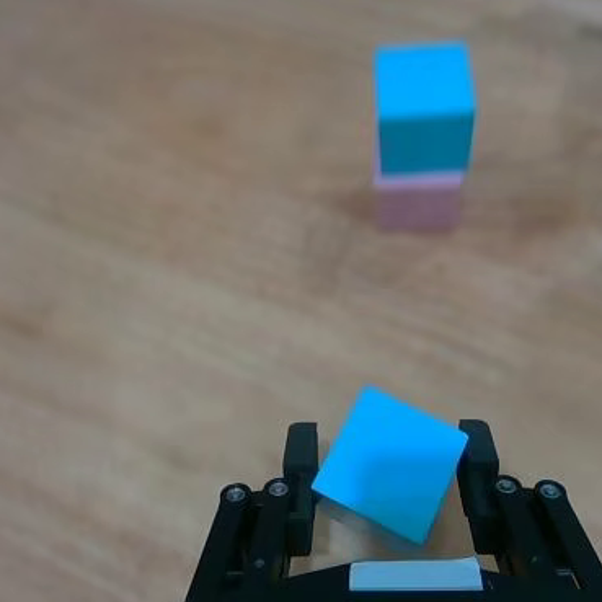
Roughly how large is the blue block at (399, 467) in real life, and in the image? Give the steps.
Physical span ≈ 2.8 cm
Endpoints: (338, 437), (446, 491)
Span in pixels = √((446 - 338)² + (491 - 437)²) = 121 px
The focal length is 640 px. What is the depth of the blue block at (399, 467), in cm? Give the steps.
Depth = focal length × physical span / span in pixels = 640 × 2.8 / 121 = 14.8 cm
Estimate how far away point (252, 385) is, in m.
0.220
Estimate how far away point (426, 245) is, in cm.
24.1
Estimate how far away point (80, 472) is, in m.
0.210
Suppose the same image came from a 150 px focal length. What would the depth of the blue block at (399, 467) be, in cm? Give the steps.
Depth = focal length × physical span / span in pixels = 150 × 2.8 / 121 = 3.5 cm
